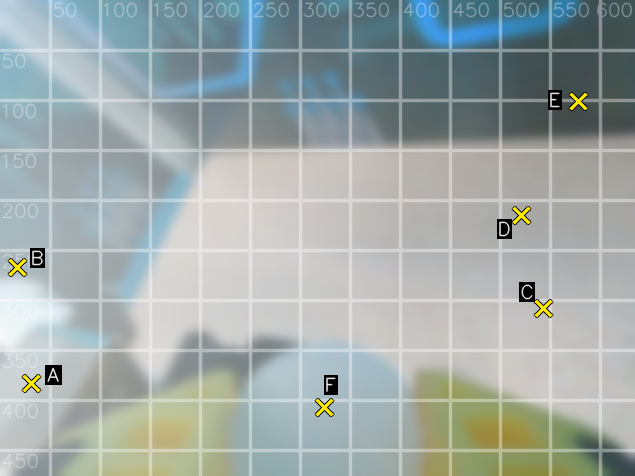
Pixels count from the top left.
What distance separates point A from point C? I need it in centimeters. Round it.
40
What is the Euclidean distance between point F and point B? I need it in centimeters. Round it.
71
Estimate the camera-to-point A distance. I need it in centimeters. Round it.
10
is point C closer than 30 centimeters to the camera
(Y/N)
N
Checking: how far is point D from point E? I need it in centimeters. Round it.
12
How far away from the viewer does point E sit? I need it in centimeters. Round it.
41
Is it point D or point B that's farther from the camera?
point B
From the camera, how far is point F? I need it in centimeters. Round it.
8
